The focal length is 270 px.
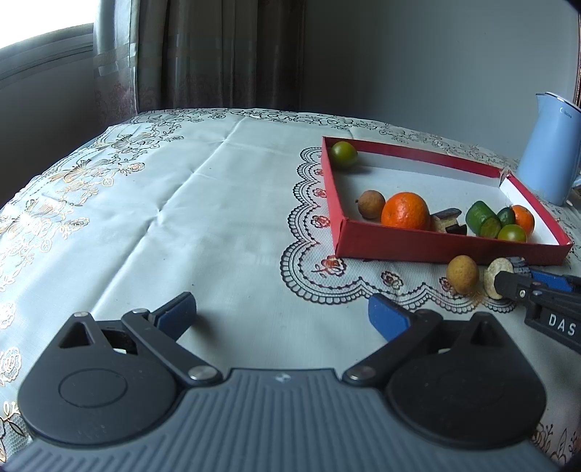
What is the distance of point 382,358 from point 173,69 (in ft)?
2.472

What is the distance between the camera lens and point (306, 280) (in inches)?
7.19

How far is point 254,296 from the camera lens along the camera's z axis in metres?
0.168

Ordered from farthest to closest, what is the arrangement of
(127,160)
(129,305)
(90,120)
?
1. (90,120)
2. (127,160)
3. (129,305)

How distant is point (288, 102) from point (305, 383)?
4.360 feet

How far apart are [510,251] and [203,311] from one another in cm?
25.8

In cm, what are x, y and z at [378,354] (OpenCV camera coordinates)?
(2.7, 3.5, 6.8)

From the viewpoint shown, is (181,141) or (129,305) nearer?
(129,305)

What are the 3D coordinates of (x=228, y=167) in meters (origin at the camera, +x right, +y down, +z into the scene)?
(-0.063, -0.073, 0.310)

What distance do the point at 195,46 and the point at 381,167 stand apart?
64.0cm

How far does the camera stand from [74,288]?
0.152 meters

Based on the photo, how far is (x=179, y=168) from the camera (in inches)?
12.12

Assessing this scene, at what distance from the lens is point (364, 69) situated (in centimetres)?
99.0

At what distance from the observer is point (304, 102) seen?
1213mm

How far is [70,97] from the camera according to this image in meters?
0.504

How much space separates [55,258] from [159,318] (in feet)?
0.537

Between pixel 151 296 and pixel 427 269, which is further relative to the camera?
pixel 427 269

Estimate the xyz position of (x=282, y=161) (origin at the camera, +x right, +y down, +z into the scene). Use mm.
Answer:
(0, -86, 334)

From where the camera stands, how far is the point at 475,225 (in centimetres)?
22.5

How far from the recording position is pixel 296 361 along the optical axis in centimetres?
13.4

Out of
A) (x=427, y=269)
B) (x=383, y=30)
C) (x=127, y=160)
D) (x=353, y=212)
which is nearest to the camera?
(x=427, y=269)

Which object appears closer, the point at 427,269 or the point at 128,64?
the point at 427,269

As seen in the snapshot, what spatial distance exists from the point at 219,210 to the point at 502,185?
0.429m
